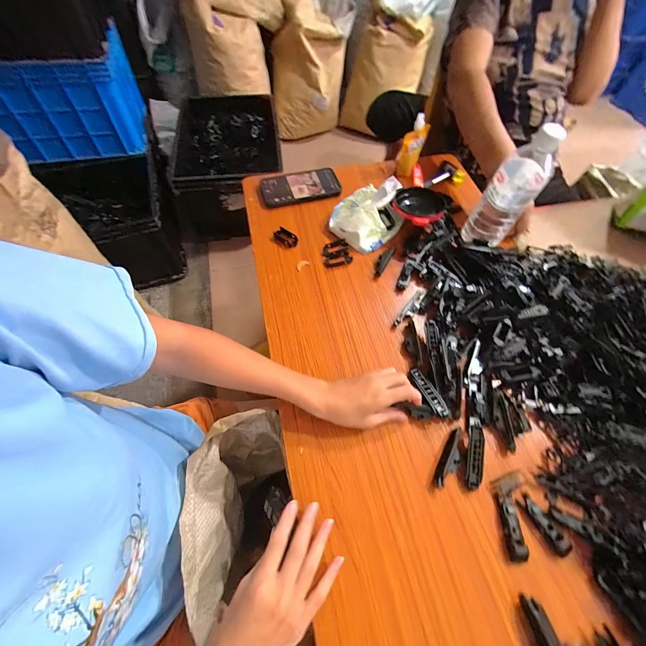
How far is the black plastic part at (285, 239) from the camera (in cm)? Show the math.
Edges: (273, 232), (297, 245)
Physical size parallel to the image plane ≈ 5.0 cm
Size in the image = √((297 − 273)² + (245 − 232)²) = 27 px
Focal length ≈ 300 px
Distance from the camera = focal length × physical size / size in the image = 300 × 5.0 / 27 = 55.6 cm
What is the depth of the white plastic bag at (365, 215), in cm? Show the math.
Edges: (330, 231), (401, 183)
Physical size parallel to the image plane ≈ 15.5 cm
Size in the image = √((401 − 330)² + (231 − 183)²) = 86 px
Distance from the camera = focal length × physical size / size in the image = 300 × 15.5 / 86 = 54.1 cm
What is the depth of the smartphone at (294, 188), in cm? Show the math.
Edges: (258, 194), (338, 180)
Physical size parallel to the image plane ≈ 16.9 cm
Size in the image = √((338 − 258)² + (194 − 180)²) = 81 px
Distance from the camera = focal length × physical size / size in the image = 300 × 16.9 / 81 = 62.6 cm
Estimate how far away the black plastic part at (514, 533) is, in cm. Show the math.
Edges: (500, 494), (520, 562)
Physical size parallel to the image plane ≈ 8.2 cm
Size in the image = √((520 − 500)² + (562 − 494)²) = 71 px
Distance from the camera = focal length × physical size / size in the image = 300 × 8.2 / 71 = 34.6 cm
